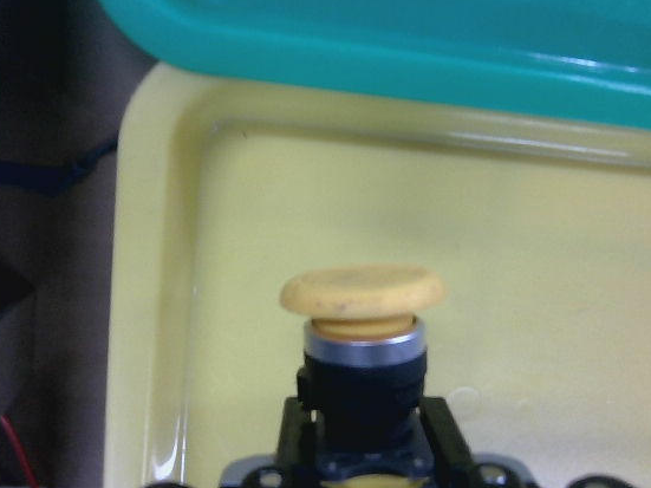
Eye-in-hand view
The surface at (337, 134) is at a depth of 198 mm.
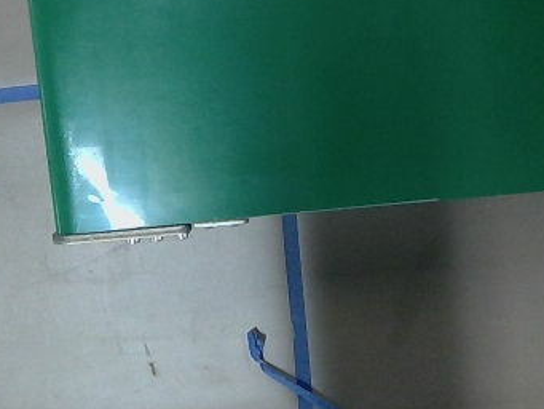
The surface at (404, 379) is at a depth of 512 mm.
